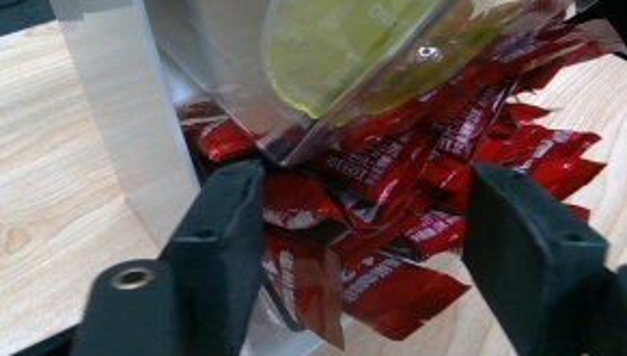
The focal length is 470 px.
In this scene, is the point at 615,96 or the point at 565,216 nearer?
the point at 565,216

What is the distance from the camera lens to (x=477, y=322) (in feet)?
0.71

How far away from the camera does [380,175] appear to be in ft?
0.39

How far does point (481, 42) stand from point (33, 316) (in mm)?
209

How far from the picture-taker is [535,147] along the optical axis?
0.16m

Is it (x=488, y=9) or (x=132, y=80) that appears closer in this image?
(x=488, y=9)

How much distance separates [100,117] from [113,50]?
0.248 feet

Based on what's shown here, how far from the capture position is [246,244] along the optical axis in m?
0.08

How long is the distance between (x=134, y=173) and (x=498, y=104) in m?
0.14

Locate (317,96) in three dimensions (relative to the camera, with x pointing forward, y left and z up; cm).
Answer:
(8.2, -0.1, 1.4)

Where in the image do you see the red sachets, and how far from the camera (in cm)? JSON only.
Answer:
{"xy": [401, 225], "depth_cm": 13.0}

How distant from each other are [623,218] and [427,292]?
0.21 meters

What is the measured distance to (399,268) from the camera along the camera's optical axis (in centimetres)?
12.7

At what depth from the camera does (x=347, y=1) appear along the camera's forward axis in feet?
0.22

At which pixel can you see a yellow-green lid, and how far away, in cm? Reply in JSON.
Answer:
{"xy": [369, 1], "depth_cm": 6.8}

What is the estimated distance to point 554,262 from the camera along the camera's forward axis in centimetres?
6.9

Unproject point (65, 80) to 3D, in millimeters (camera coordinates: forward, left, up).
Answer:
(308, 163, 64)

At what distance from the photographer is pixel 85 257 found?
0.22 m

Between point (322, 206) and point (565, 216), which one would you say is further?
point (322, 206)
